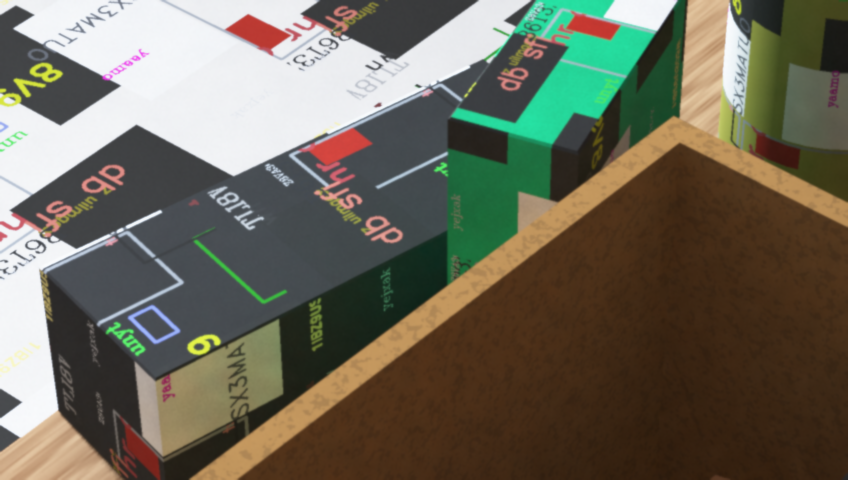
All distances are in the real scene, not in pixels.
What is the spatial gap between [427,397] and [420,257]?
0.179 meters

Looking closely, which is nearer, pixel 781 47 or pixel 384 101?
pixel 781 47

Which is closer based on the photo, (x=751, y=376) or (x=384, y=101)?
(x=751, y=376)

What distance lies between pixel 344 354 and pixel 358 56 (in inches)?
60.57

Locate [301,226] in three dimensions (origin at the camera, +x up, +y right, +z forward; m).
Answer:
(0.005, -0.042, 0.875)

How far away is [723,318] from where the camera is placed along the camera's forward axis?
2.524 feet

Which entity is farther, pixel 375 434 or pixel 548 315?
pixel 548 315

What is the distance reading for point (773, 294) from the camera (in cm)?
74.9

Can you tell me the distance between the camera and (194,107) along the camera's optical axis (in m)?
2.336

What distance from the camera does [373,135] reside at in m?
0.913

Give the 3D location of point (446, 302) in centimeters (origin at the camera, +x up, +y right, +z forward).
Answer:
(-1.7, 0.6, 69.0)

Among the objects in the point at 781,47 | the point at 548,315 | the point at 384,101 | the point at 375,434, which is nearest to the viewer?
the point at 375,434

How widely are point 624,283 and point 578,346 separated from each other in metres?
0.024

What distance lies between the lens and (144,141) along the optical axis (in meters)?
2.298

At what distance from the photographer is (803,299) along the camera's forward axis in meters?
0.741

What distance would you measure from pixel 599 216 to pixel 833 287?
0.229ft

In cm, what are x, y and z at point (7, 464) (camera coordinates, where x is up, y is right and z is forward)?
(-7.7, -14.4, 88.4)

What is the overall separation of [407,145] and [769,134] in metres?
0.127

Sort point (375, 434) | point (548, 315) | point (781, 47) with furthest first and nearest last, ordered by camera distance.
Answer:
point (781, 47) > point (548, 315) > point (375, 434)

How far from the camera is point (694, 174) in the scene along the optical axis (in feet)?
2.448

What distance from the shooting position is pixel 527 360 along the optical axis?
73.0cm

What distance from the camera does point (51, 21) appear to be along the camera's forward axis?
2.442 meters

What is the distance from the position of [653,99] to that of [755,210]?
75 millimetres
